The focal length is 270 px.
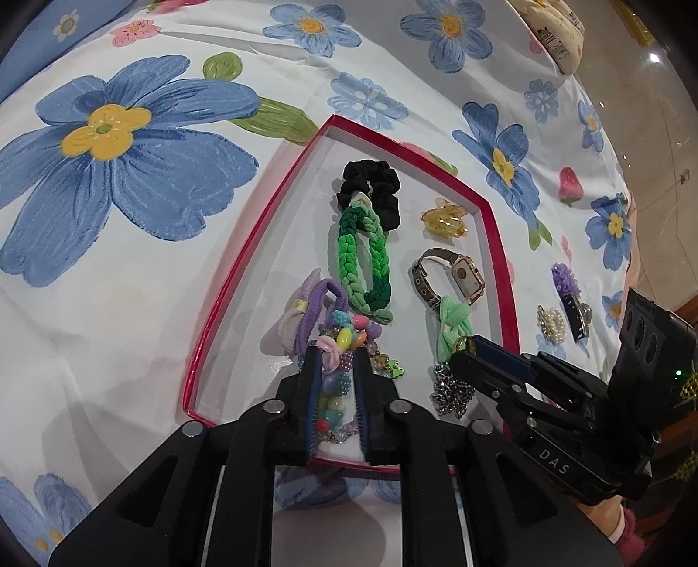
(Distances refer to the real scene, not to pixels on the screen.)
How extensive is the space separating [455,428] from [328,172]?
0.215m

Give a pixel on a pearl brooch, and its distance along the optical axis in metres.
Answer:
[552,325], 0.278 metres

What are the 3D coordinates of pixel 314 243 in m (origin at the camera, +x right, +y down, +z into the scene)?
(-0.015, -0.030, 0.181)

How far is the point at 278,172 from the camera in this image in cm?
19.3

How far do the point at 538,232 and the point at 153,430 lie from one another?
623 mm

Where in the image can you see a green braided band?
(361,261)

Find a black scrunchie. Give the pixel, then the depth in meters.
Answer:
(371,187), 0.221 meters

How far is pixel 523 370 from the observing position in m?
0.145

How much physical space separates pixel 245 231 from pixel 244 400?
3.95 inches

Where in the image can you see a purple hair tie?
[308, 317]

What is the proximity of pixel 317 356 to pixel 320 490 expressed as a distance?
0.237 feet

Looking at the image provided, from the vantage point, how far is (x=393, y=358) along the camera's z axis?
16.5 centimetres

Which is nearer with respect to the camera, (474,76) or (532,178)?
(474,76)

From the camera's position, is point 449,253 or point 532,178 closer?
point 449,253

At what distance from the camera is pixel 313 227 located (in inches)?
7.37

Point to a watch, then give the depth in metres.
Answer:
(449,279), 0.225 metres

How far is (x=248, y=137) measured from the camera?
7.50 inches

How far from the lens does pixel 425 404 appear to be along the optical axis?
0.157m

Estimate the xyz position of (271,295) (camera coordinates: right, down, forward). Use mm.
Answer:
(-37, 5, 151)

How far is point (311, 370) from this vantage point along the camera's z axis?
0.098m

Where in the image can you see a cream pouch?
(554, 31)

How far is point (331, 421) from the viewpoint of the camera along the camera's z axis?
0.124 meters

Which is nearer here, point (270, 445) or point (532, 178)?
point (270, 445)
